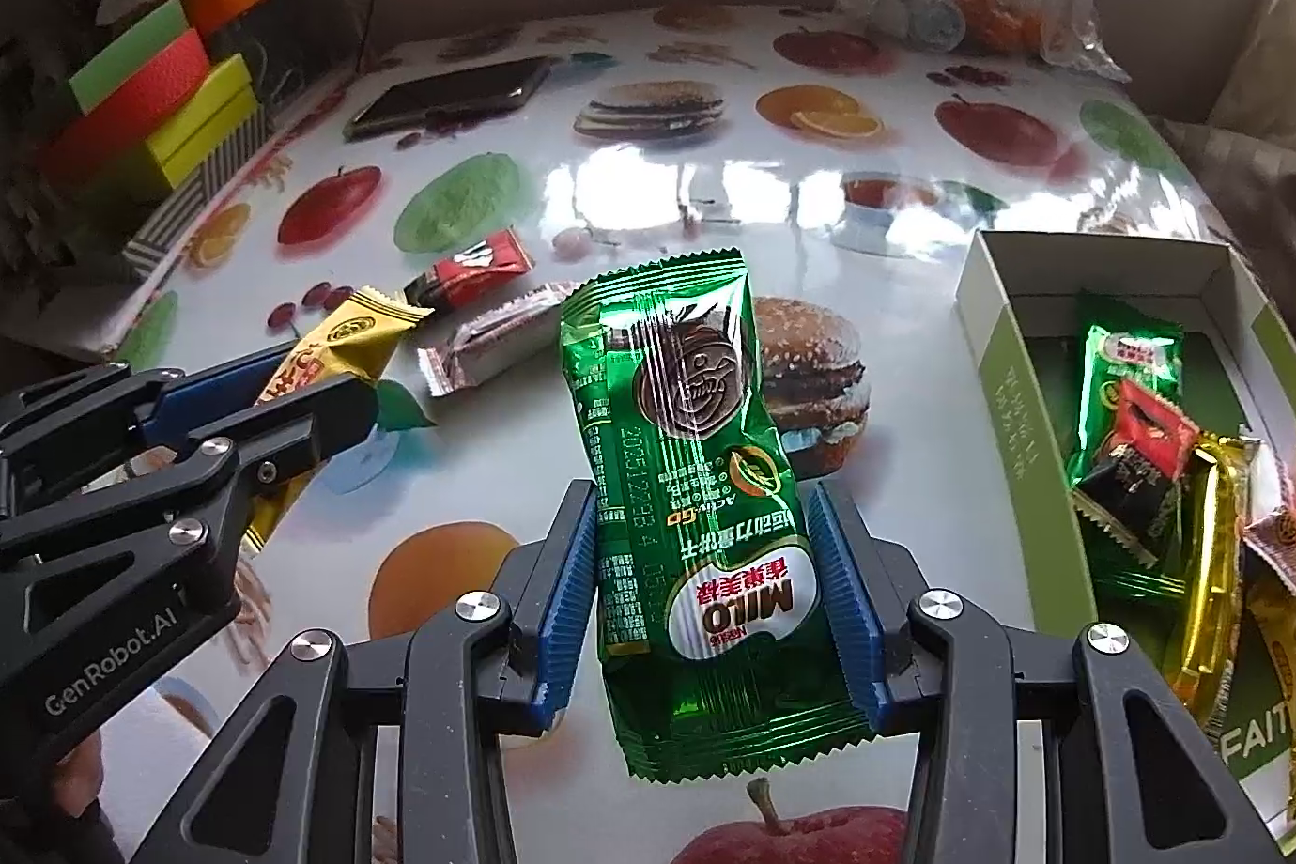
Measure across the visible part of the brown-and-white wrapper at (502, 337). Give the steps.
True size: about 2.5 cm
Edges: (486, 308), (517, 363)
Apparent size = sqrt((517 - 486)^2 + (363 - 308)^2) = 63 px
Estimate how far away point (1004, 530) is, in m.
0.160
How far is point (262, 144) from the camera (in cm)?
41.7
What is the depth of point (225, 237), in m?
0.321
